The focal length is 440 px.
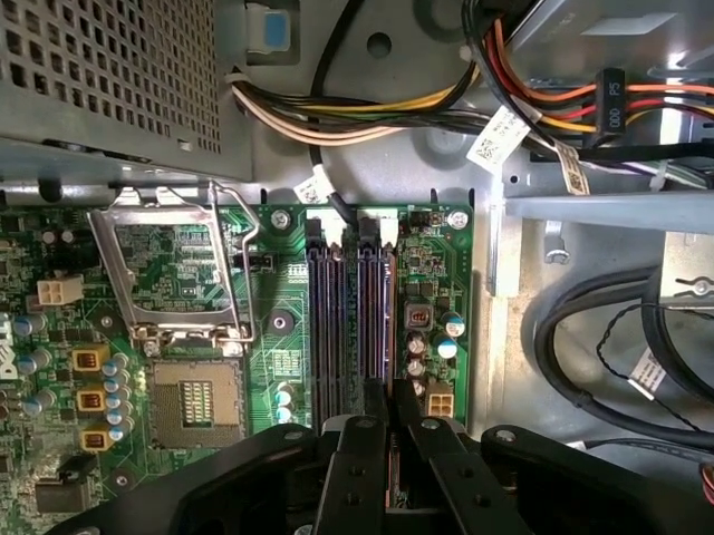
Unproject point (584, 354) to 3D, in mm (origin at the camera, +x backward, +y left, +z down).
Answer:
(-203, -105, 38)

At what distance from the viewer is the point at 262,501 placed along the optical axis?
9.8 centimetres

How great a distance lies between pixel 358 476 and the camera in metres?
0.087

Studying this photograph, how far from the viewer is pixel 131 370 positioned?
0.191 m

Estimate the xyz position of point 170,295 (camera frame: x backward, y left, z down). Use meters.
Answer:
(-0.185, 0.079, 0.010)

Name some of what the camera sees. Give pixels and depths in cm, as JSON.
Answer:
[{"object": "ram", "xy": [392, 312], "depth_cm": 16.7}, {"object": "open CPU socket", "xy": [195, 402], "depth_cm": 19.2}]

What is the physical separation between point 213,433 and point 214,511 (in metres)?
0.115

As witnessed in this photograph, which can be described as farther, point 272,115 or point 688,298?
point 272,115

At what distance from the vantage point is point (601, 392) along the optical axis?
205mm

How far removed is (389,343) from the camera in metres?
0.168

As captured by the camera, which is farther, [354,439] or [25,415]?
[25,415]

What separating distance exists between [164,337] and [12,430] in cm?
8.8

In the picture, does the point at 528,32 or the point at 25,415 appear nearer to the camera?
the point at 528,32

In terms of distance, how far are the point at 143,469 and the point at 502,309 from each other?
0.585 feet

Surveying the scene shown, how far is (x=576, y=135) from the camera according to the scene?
0.152 meters

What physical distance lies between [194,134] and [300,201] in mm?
66

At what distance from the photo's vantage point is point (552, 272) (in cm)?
19.6

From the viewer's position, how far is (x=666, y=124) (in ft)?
0.579
